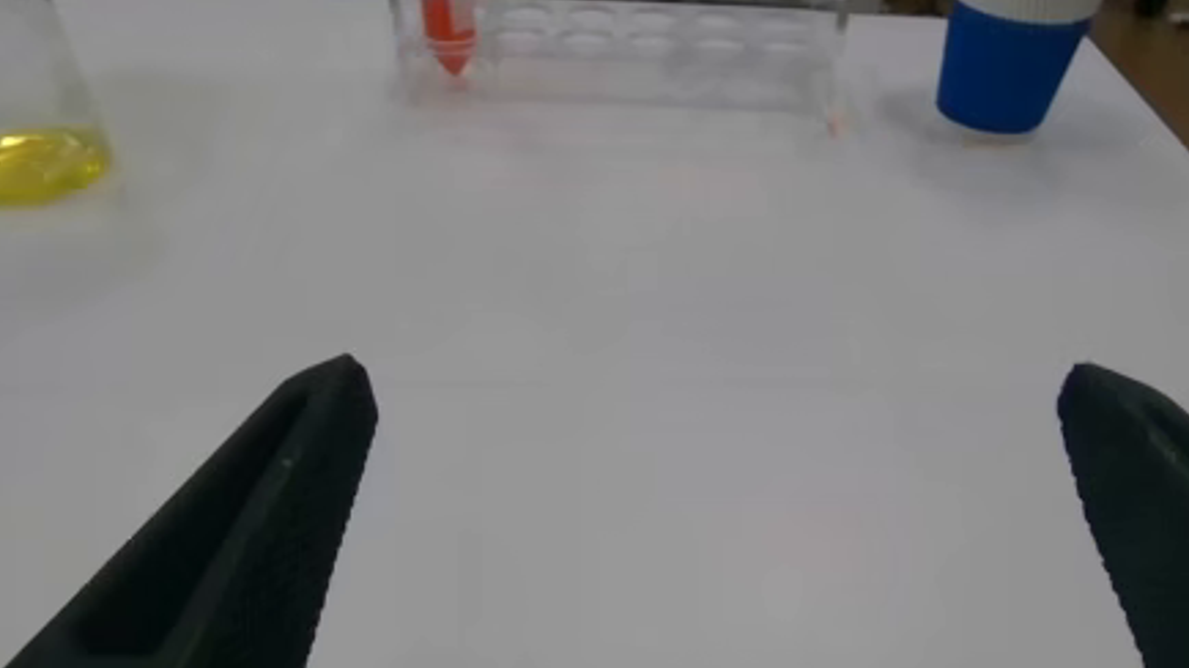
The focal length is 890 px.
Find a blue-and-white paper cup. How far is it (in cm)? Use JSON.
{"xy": [1036, 12], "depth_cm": 43.4}
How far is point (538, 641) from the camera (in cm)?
25.6
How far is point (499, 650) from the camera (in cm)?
25.4
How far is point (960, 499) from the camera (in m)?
0.302
